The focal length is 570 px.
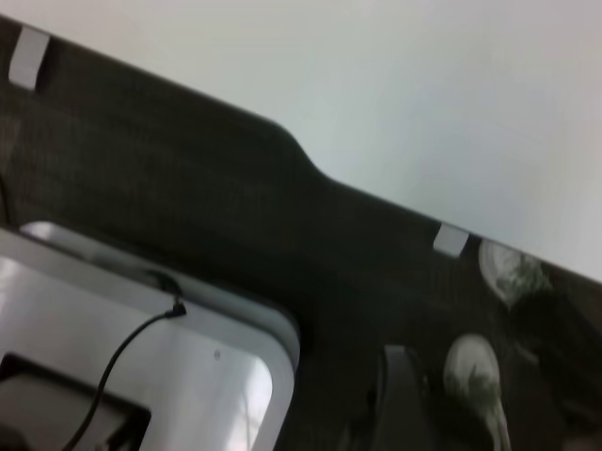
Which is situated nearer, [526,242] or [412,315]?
[526,242]

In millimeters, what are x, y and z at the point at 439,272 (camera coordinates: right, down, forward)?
(346, 100, 1379)

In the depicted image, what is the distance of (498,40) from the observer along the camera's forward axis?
1.401 ft

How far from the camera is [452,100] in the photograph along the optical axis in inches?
16.97

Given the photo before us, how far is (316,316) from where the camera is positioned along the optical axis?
1.404 metres

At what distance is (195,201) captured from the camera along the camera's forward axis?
141.4 cm

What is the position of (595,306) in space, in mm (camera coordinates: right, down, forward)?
(641, 164, 1236)

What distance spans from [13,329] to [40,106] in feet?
2.420

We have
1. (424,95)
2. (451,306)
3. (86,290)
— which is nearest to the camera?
(424,95)

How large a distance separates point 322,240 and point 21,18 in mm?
1004

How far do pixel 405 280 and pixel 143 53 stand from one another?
1.049 meters

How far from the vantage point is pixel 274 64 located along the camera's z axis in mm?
438

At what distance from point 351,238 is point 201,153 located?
0.423m

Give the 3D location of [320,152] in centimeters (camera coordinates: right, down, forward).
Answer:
(1.9, -6.0, 43.9)

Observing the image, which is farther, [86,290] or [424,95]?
[86,290]

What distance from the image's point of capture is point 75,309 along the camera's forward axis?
89.2 centimetres

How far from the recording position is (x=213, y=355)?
0.866 meters

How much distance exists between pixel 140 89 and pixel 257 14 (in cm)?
106.1

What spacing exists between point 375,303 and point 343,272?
10.7cm

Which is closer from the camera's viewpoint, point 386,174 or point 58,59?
point 386,174

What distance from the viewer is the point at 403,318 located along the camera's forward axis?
4.564 feet

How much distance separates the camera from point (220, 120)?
1.409 m

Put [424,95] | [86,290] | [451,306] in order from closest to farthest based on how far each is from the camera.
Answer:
[424,95], [86,290], [451,306]
